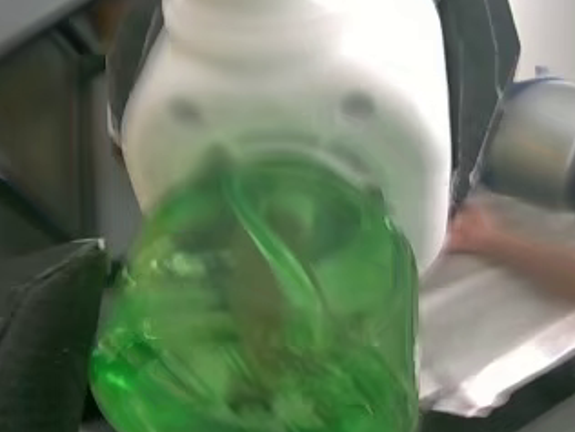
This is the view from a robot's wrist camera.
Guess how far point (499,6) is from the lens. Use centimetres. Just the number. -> 15.7
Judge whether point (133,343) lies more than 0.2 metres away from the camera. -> No.
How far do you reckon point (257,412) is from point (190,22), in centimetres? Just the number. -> 5.2
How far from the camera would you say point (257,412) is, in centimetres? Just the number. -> 8.9
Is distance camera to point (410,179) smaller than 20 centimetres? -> Yes.
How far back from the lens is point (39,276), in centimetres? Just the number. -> 8.4
